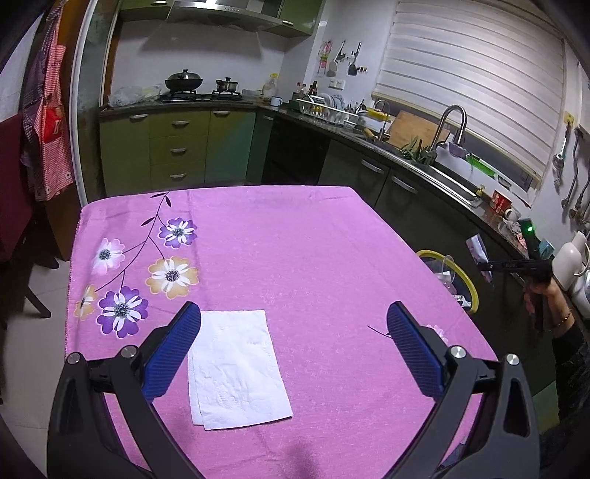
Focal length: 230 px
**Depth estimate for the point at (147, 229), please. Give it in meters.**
0.313m from the camera.

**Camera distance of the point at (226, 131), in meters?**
The point at (226, 131) sits about 1.626m away.

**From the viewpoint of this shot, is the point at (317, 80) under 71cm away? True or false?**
false

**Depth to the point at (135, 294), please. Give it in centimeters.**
22.7cm or so.

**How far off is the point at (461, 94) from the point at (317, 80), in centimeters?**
About 131.4cm apart.

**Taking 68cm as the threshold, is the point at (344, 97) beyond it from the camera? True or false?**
true

